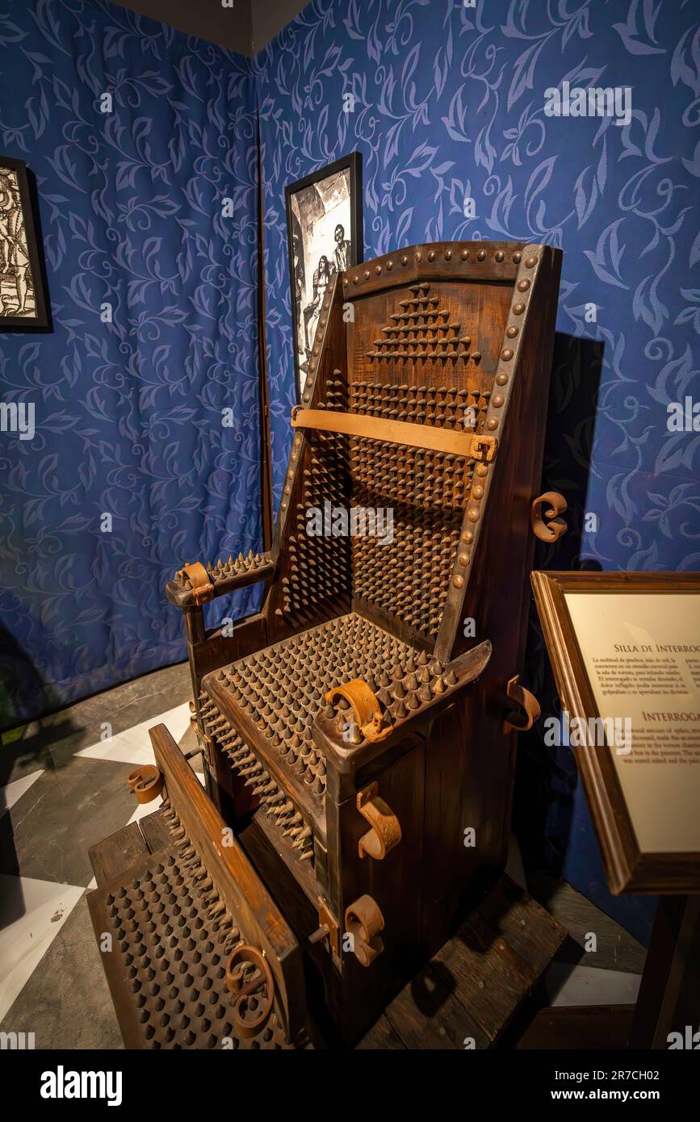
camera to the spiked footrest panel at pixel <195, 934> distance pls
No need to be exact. 0.97 m.
